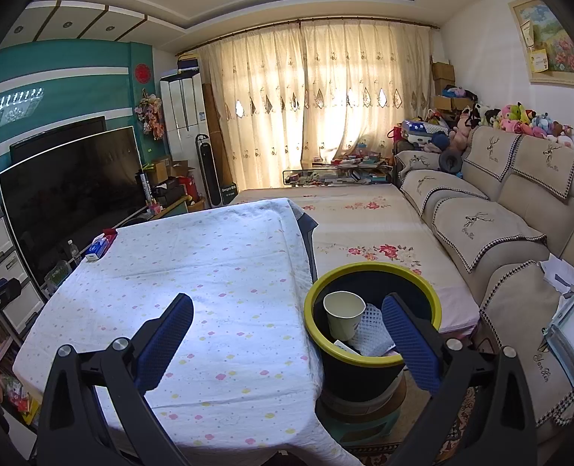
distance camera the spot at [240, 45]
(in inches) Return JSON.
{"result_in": 87.5}
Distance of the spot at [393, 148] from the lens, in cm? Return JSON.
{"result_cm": 249.9}
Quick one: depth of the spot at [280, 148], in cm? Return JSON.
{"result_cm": 284.4}
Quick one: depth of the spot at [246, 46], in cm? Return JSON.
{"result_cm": 222.1}
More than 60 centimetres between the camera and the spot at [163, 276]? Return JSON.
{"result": false}
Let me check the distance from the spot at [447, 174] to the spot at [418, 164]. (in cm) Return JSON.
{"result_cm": 31.6}
